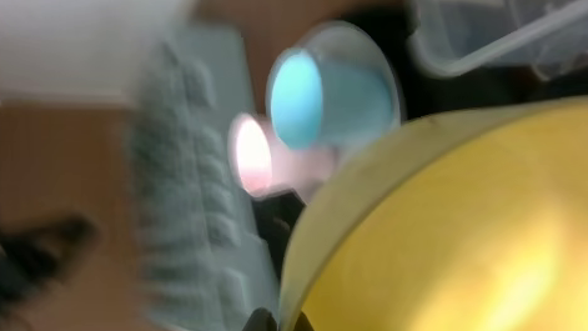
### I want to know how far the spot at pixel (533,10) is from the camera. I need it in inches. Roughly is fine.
10 in.

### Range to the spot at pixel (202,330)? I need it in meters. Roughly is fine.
0.70 m.

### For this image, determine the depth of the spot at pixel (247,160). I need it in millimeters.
427 mm.

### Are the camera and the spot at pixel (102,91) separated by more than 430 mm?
Yes.

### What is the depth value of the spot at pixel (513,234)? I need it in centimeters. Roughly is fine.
14 cm.

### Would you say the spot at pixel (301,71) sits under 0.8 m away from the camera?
Yes.

